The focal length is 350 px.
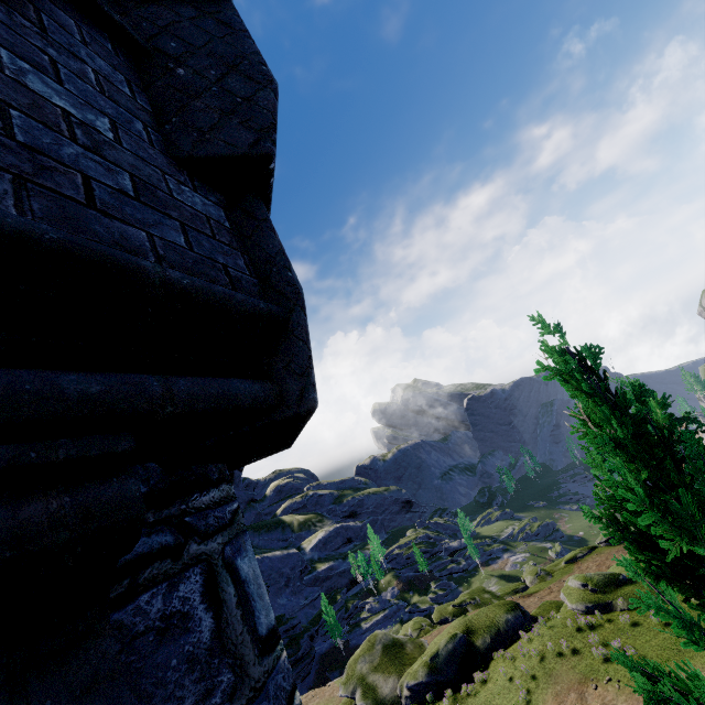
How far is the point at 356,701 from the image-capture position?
3278 cm

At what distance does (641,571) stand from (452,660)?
1371 inches

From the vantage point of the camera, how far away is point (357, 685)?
33875 millimetres

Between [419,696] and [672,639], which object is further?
[419,696]

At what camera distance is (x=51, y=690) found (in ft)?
2.60

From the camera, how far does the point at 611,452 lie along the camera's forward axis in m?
4.09

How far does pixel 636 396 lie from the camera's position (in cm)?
434

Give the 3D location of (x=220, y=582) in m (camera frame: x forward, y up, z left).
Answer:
(1.38, -0.90, 0.51)

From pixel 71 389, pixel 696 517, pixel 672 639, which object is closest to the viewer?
pixel 71 389

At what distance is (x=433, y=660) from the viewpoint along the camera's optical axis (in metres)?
30.0

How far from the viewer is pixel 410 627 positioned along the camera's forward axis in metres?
53.8

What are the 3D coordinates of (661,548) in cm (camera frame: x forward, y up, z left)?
(419, -232, -367)

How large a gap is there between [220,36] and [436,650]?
4038cm

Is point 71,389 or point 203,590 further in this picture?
point 203,590

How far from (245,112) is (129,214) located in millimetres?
1135

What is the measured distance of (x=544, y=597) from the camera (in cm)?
5019

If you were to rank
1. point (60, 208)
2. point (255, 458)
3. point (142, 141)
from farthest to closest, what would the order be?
point (255, 458), point (142, 141), point (60, 208)

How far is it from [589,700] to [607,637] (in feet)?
13.9

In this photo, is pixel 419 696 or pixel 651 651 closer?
pixel 651 651

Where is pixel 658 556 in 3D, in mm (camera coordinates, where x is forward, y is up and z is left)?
(4098, -2375, -3553)

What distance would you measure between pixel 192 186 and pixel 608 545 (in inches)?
3030

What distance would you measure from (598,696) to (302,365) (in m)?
30.3

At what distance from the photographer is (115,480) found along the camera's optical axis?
903mm
